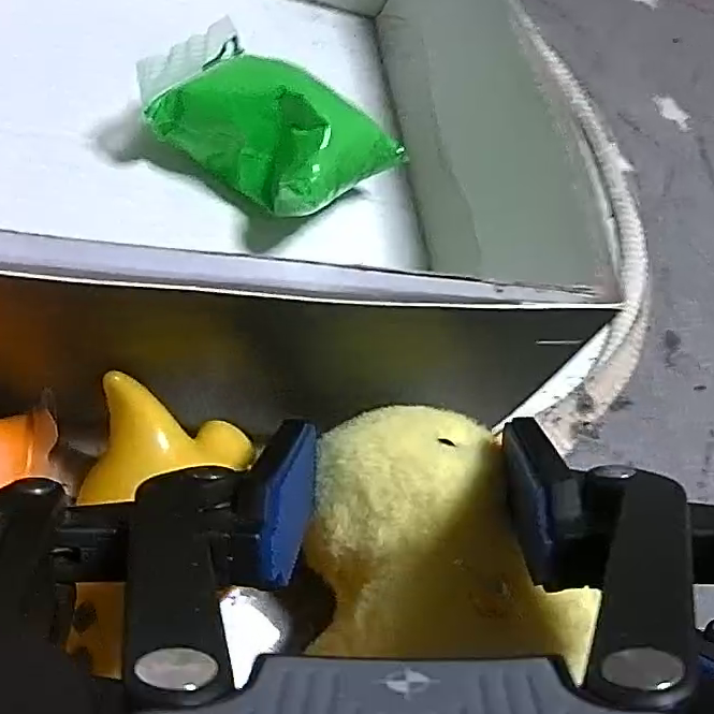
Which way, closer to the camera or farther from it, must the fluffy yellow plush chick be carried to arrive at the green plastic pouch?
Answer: farther
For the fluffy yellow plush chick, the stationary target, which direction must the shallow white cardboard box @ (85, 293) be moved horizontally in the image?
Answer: right
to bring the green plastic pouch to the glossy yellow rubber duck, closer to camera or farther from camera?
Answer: closer
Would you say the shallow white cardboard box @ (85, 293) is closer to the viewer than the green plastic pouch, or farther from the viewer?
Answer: closer
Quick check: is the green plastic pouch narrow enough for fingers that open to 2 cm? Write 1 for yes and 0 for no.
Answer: 0
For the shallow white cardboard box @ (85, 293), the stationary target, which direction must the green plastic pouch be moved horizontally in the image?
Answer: left
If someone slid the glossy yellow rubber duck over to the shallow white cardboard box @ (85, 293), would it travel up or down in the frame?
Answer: up
